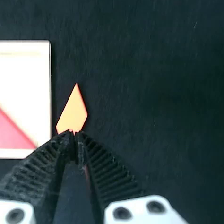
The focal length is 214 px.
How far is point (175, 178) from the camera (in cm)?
23.3
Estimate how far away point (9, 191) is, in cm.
8.4
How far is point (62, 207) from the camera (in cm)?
23.4
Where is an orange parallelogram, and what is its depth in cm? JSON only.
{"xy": [72, 112], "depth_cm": 22.1}
